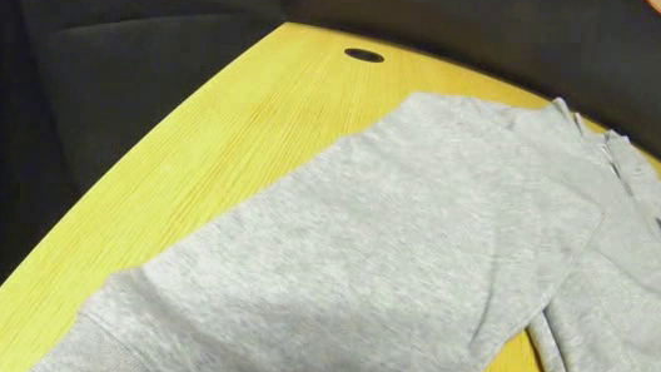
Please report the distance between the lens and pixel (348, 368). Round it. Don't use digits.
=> sixteen centimetres
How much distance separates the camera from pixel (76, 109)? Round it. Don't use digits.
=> fifty-four centimetres
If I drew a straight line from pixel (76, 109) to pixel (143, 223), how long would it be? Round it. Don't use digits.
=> forty-eight centimetres
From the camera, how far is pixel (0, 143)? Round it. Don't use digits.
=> forty-one centimetres
